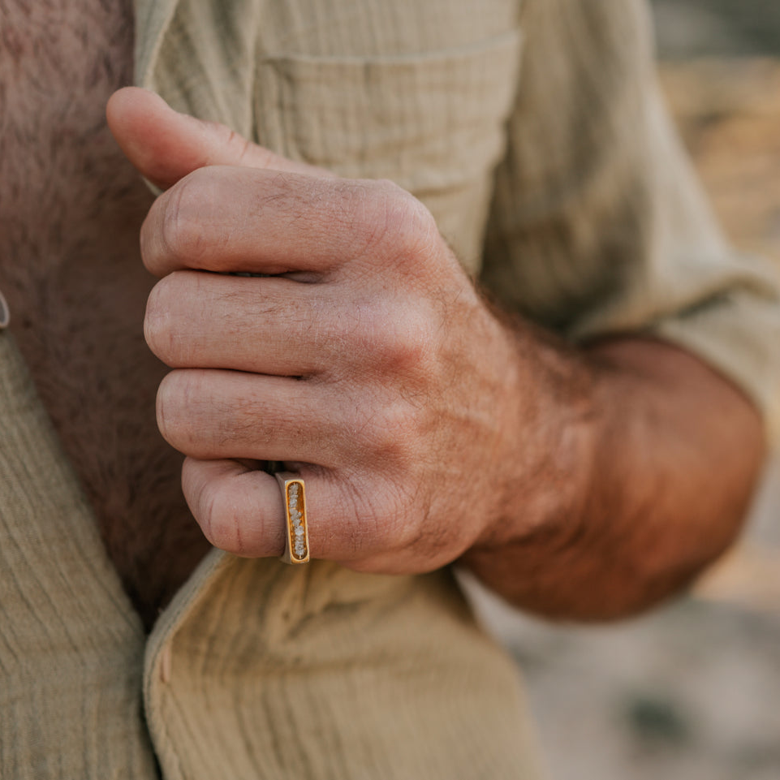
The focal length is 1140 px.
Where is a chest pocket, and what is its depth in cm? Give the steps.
Position in the image: (399, 124)
Edges: (253, 92), (505, 145)
Apparent span = sqrt((505 - 253)^2 + (145 - 92)^2) = 258 px
Physical span ≈ 6.5 cm
Depth = focal length * physical span / apparent span = 1140 * 6.5 / 258 = 28.7 cm
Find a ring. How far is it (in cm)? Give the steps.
Position in the image: (295, 519)
Edges: (291, 476), (298, 562)
Apparent span = sqrt((298 - 291)^2 + (562 - 476)^2) = 86 px
Physical span ≈ 1.8 cm
Depth = focal length * physical span / apparent span = 1140 * 1.8 / 86 = 23.9 cm
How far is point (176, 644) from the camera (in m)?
0.261
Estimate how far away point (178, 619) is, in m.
0.253
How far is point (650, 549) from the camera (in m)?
0.365
